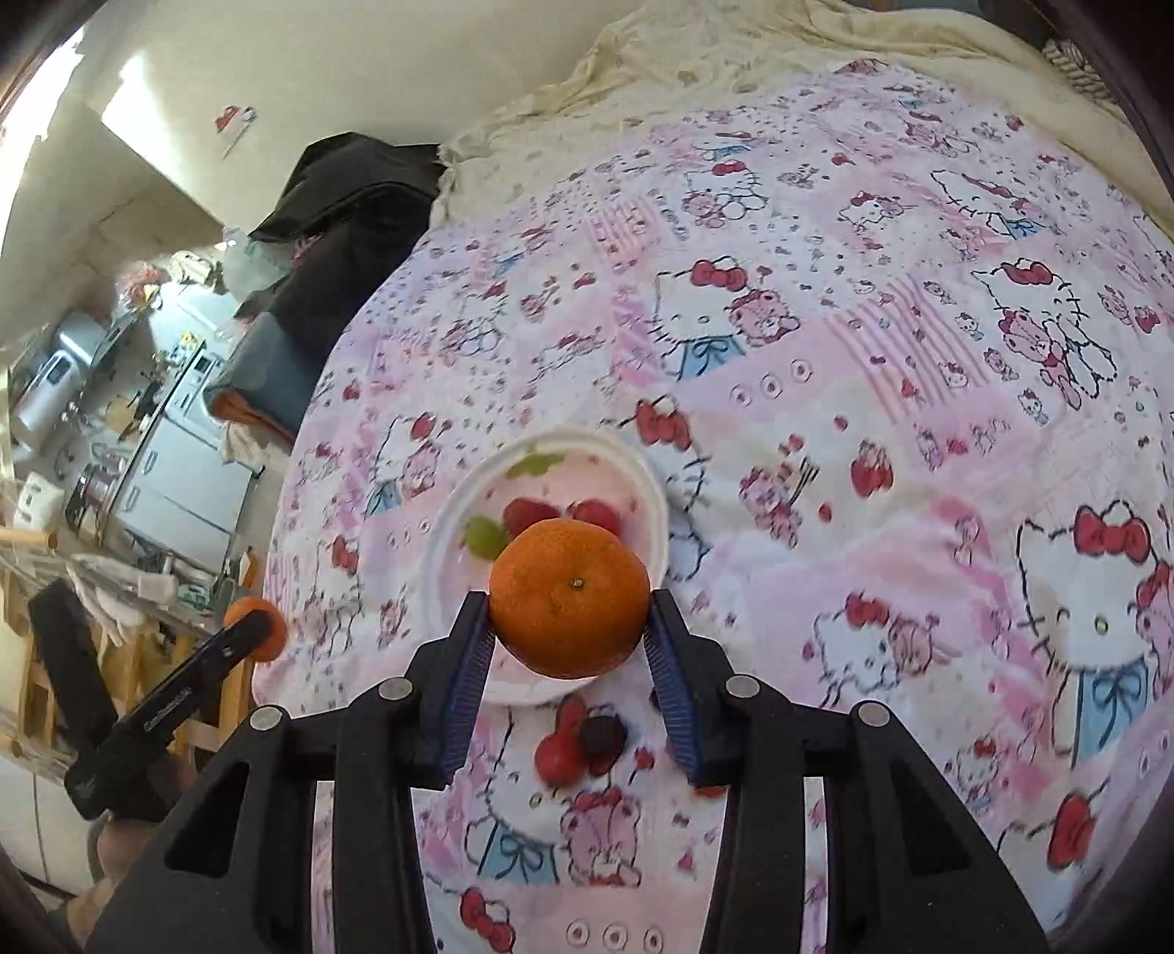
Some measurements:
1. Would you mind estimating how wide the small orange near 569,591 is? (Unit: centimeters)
4.3
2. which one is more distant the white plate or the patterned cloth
white plate
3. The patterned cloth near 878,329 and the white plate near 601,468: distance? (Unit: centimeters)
21.4
